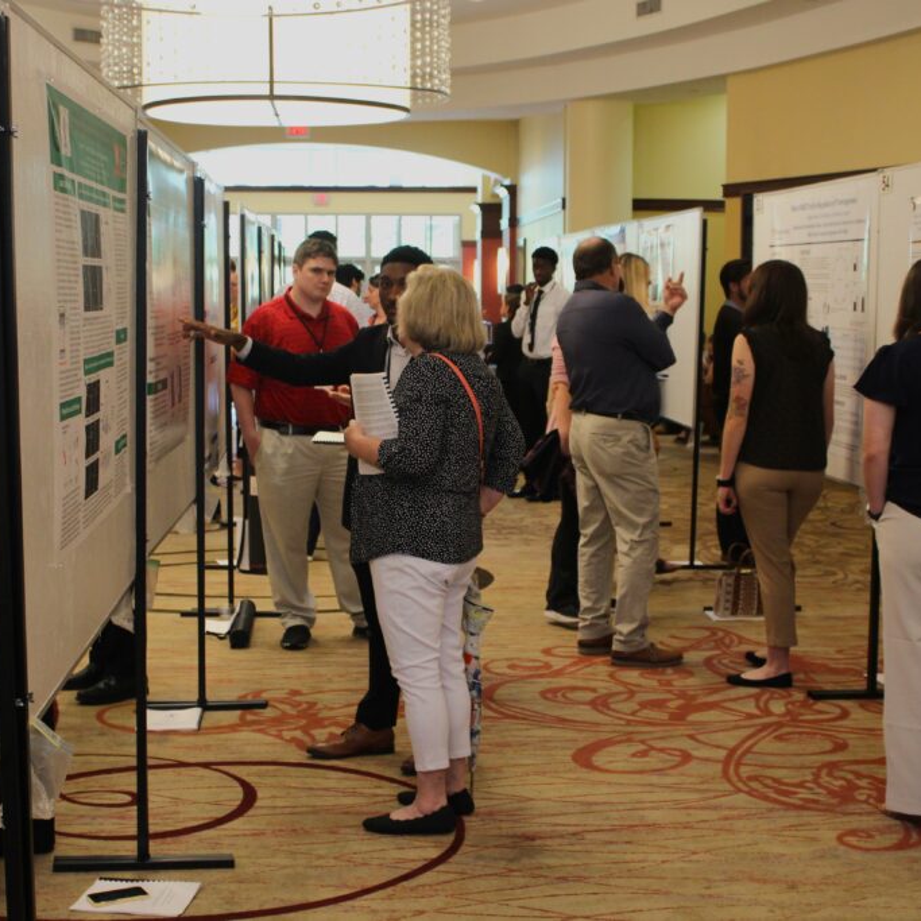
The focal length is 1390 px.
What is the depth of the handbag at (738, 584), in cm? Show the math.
Edges: (747, 550), (747, 618)
Actual span ≈ 31.3 cm
Span in pixels = 618 - 550 = 68 px
Distance = focal length * actual span / span in pixels = 1390 * 31.3 / 68 = 639.8 cm
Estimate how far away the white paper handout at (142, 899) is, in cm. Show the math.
Edges: (79, 897), (193, 900)
Actual span ≈ 27.6 cm
Span in pixels = sqrt((193 - 79)^2 + (900 - 897)^2) = 114 px
Distance = focal length * actual span / span in pixels = 1390 * 27.6 / 114 = 336.5 cm
